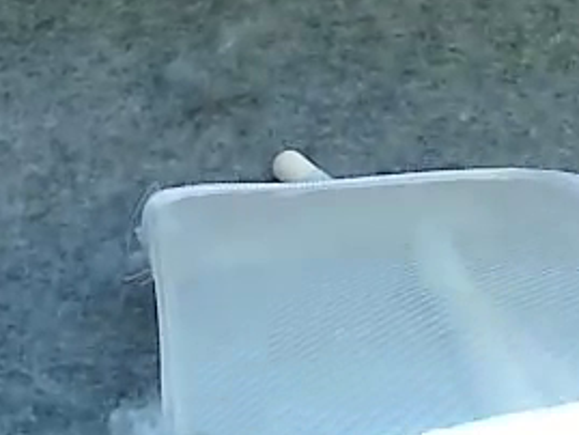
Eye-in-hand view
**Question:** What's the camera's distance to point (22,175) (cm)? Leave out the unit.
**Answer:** 32.8

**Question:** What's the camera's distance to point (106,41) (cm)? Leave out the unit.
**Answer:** 35.9

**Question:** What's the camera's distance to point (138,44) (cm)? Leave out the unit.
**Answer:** 35.9

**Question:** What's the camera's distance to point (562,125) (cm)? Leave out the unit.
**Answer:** 34.2

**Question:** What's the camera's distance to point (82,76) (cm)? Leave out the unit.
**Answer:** 35.1

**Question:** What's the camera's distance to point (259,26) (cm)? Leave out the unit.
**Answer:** 36.4

